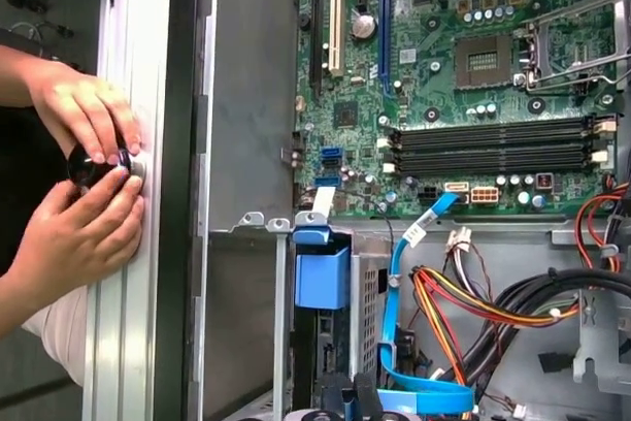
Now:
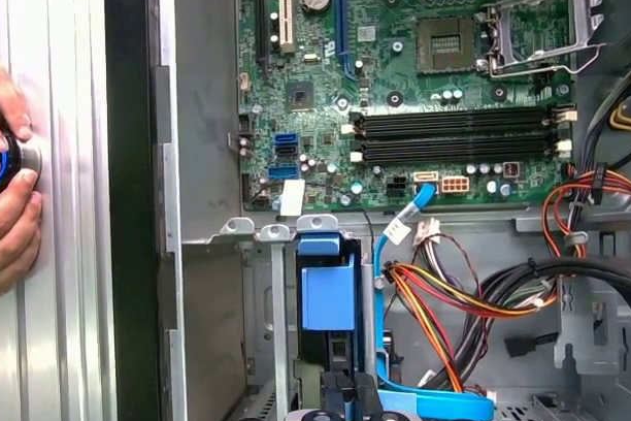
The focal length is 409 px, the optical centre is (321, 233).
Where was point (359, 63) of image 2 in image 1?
[397, 83]
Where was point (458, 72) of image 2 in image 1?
[494, 87]
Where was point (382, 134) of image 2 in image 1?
[416, 147]
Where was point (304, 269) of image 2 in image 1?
[299, 256]
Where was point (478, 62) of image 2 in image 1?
[516, 76]
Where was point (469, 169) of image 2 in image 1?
[499, 180]
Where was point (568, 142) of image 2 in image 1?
[603, 153]
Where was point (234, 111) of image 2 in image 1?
[290, 129]
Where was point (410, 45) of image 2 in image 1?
[448, 64]
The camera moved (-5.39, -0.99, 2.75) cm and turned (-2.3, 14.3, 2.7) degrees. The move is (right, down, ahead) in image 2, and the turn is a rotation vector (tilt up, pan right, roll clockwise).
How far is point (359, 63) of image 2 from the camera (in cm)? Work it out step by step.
Match in image 1: (397, 83)
Lens distortion: small
Corrected for the turn = (397, 83) rotated by (2.3, -14.3, -2.7) degrees = (287, 65)
Shift in x = 287 - 359 = -72 px
Pixels from centre = 287 - 321 = -34 px
Depth = (focal length * move right - pixels from centre * move ahead) / shift = (409 * (-5.39) - (-34) * 2.75) / (-72) = (-2204.51 - (-93.5)) / (-72) = -2111.01 / (-72) = 29.3 cm
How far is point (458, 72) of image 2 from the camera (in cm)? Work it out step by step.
Match in image 1: (494, 87)
Lens distortion: small
Corrected for the turn = (494, 87) rotated by (2.3, -14.3, -2.7) degrees = (378, 73)
Shift in x = 378 - 458 = -80 px
Pixels from centre = 378 - 321 = 57 px
Depth = (focal length * move right - pixels from centre * move ahead) / shift = (409 * (-5.39) - 57 * 2.75) / (-80) = (-2204.51 - 156.75) / (-80) = -2361.26 / (-80) = 29.5 cm
